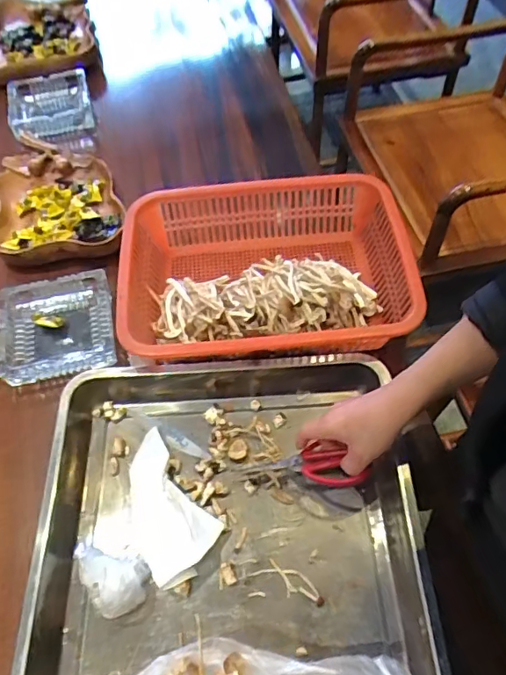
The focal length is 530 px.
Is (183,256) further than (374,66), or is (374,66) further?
(374,66)

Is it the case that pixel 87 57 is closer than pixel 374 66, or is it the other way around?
pixel 87 57

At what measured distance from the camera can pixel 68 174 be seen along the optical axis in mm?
949

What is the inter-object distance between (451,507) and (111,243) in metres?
0.604

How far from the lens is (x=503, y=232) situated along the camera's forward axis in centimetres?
123.1

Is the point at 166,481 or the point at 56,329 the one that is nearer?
the point at 166,481

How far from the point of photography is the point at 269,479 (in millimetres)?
622

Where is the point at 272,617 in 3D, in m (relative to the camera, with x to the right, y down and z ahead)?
(0.020, 0.285, 0.542)

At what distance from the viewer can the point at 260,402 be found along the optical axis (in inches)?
26.54

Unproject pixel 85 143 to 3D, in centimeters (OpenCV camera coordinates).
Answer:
(-33.7, -39.0, 107.3)

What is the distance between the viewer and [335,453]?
595mm

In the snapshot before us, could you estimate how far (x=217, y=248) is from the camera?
0.840 meters

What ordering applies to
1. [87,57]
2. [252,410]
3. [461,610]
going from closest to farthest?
[461,610], [252,410], [87,57]

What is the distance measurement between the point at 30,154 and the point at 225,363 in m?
0.588

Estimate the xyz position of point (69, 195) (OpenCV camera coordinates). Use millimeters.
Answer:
(-304, -235, 882)

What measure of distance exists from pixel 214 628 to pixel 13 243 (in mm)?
622

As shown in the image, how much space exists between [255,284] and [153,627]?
409 millimetres

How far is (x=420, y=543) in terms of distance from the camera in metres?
0.530

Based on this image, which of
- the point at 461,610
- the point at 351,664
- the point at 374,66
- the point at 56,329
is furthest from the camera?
the point at 374,66

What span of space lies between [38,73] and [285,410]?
931 mm

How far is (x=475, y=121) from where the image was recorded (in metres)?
1.502

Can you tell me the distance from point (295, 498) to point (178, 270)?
385mm

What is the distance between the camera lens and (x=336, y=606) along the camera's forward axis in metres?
0.543
